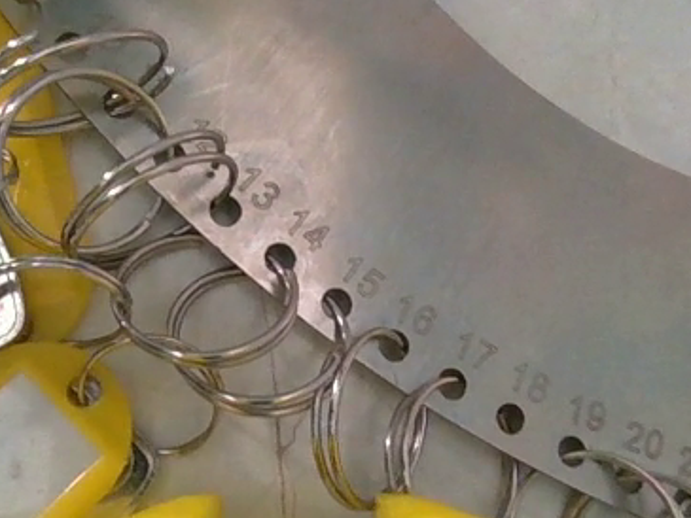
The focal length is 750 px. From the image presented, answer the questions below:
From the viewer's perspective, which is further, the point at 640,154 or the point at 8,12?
the point at 640,154

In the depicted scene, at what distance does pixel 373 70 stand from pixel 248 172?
2.5 cm

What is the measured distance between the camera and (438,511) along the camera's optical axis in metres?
0.085

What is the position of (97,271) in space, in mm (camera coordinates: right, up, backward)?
(-32, -2, -93)

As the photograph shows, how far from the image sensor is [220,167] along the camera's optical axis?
0.102 metres

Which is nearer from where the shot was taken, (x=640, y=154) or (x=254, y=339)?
(x=254, y=339)

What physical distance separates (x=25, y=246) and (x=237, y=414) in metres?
0.035

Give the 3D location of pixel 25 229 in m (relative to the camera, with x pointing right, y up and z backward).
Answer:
(-0.040, 0.004, -0.090)

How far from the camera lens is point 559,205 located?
11.7 centimetres

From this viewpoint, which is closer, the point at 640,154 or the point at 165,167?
the point at 165,167

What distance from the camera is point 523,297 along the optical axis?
0.369 feet

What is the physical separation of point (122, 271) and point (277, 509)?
3.8 cm

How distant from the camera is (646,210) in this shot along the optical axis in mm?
121

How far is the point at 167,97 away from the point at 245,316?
32 millimetres

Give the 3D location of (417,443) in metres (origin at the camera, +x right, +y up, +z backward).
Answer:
(0.010, -0.026, -0.105)

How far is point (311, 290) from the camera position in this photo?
0.103 metres

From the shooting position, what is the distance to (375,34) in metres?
0.112

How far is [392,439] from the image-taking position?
10.4cm

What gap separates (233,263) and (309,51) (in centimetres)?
3.4

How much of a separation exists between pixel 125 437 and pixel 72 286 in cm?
2.0

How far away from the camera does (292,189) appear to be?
0.105 metres
